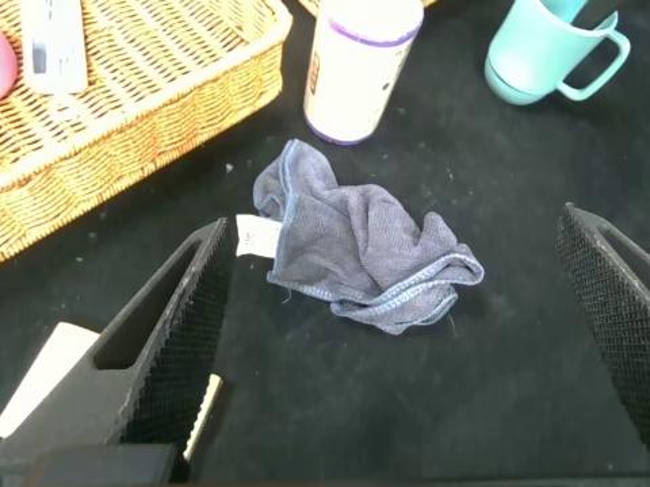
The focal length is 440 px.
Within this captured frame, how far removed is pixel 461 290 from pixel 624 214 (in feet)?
0.617

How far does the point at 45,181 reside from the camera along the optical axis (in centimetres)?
25.8

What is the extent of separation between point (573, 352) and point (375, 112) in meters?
0.233

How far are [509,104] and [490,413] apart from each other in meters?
0.279

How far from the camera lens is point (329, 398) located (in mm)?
277

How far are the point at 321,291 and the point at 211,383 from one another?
3.44 inches

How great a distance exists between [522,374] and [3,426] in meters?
0.310

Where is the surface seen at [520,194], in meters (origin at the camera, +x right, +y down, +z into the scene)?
(0.168, -0.042, 0.362)

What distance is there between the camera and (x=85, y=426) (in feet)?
0.217

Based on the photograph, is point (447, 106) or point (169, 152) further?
point (447, 106)

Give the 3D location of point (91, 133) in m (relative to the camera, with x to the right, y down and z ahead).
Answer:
(-0.130, -0.062, 0.255)

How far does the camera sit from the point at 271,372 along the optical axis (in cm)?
28.0

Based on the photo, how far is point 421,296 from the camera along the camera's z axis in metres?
0.266

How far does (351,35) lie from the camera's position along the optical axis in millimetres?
260

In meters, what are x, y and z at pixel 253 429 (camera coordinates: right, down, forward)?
(-0.042, 0.111, 0.265)

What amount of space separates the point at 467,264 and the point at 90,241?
0.243 m

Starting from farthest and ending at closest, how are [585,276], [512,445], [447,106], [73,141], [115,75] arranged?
[447,106] → [115,75] → [512,445] → [73,141] → [585,276]

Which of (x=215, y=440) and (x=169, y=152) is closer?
(x=215, y=440)

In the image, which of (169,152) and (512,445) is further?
(169,152)

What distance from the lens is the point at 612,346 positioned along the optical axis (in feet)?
0.303

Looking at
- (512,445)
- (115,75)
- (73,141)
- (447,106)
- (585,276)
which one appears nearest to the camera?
(585,276)

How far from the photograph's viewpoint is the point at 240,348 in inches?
11.14

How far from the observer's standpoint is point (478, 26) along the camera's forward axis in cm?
43.4
